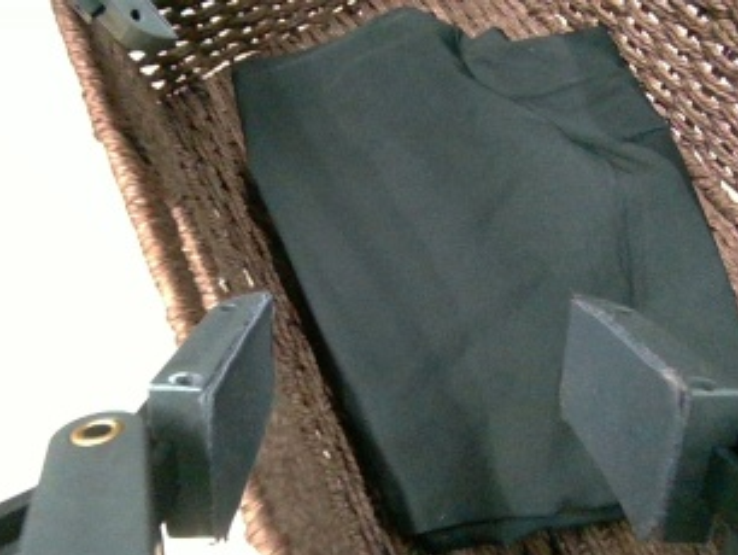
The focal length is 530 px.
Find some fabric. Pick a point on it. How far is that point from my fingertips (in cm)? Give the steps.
Where the fingertips would meet: at (407, 320), depth ≈ 11.2 cm
Fabric: at (466, 172), depth ≈ 24.1 cm
Forward = object depth - fingertip depth = 24.1 - 11.2 = 12.9 cm
Right of the fingertips ≈ 3.7 cm
Down from the fingertips ≈ -6.0 cm
Straight-line distance = √(forward² + right² + down²) = √(12.9² + 3.7² + (-6.0)²) = 14.7 cm
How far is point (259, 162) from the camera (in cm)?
28.4
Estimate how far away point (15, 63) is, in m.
0.394
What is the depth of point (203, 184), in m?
0.316
